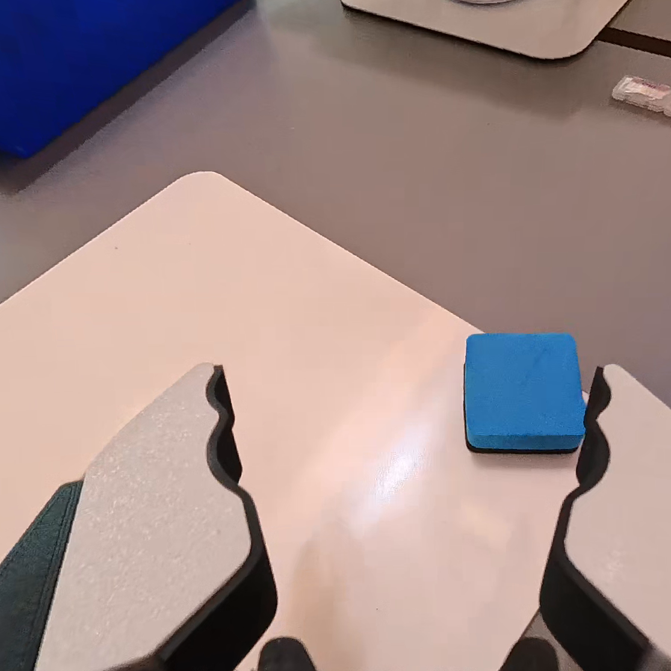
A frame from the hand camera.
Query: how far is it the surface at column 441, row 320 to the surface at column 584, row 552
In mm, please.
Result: 189 millimetres
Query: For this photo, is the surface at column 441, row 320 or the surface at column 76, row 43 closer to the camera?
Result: The surface at column 441, row 320
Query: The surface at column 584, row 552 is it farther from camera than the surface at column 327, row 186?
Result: Nope
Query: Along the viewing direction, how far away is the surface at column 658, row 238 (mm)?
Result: 251 millimetres
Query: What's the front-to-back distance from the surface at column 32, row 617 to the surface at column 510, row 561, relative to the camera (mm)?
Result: 108 millimetres
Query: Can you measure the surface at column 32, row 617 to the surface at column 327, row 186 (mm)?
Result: 292 millimetres
